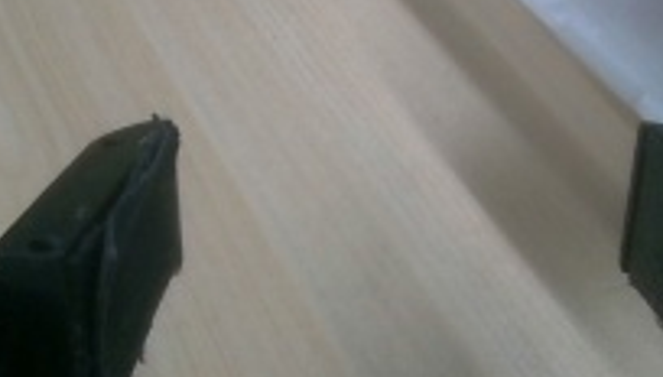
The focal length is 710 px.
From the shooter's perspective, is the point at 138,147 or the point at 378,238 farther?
the point at 378,238

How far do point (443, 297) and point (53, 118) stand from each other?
11.7cm

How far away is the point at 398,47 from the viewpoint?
199mm

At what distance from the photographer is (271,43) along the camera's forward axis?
0.20 metres

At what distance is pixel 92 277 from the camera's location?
7.1 centimetres

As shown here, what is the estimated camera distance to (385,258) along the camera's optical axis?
17.7 cm

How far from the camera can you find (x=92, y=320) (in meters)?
0.07

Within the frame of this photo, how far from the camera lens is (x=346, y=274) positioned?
0.18 metres

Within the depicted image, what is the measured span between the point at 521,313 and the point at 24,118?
5.64 inches

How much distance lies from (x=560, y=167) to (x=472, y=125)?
0.03m

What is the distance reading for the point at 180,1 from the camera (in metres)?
0.21

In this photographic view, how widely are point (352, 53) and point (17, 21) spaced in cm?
10.3

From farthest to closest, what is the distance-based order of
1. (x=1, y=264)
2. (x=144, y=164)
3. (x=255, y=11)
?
(x=255, y=11) → (x=144, y=164) → (x=1, y=264)

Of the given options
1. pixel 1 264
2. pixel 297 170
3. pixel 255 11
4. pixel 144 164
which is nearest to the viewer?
pixel 1 264

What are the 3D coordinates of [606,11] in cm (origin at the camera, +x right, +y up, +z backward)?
(5.3, 3.4, -13.3)

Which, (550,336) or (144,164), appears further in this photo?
(550,336)

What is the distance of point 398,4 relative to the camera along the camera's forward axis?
0.20 m

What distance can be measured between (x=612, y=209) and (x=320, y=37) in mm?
92

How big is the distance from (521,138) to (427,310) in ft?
0.17

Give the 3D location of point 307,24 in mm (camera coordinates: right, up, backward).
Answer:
(-7, 48, -204)

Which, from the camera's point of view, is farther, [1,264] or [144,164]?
[144,164]

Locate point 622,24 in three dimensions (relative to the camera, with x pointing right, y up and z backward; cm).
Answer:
(5.6, 3.1, -13.2)

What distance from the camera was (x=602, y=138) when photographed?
0.605 ft
